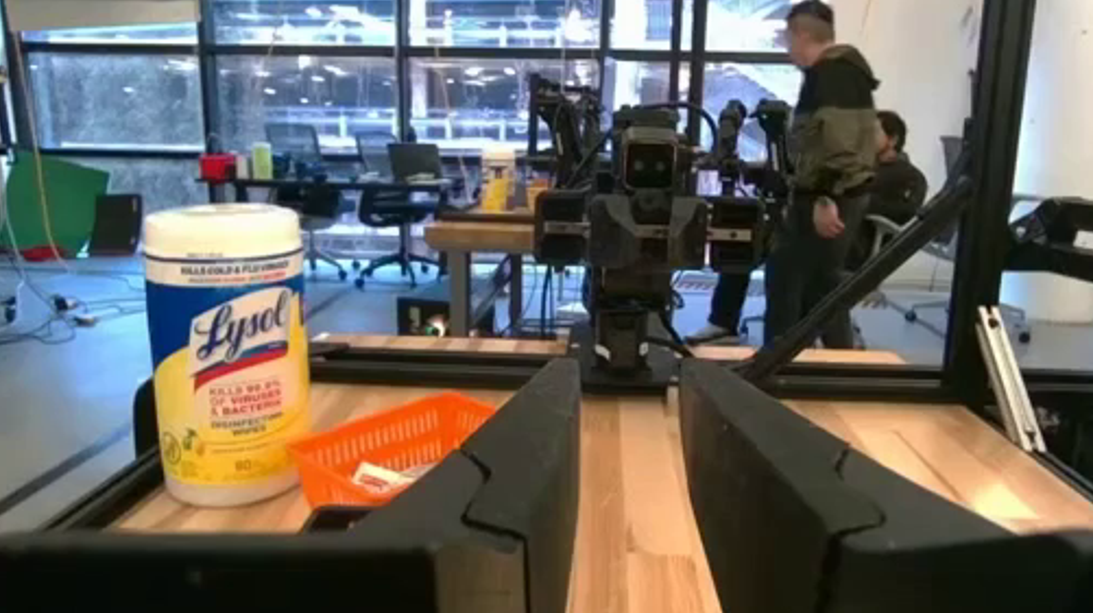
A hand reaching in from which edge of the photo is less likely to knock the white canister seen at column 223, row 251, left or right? Right.
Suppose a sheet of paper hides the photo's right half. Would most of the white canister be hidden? No.
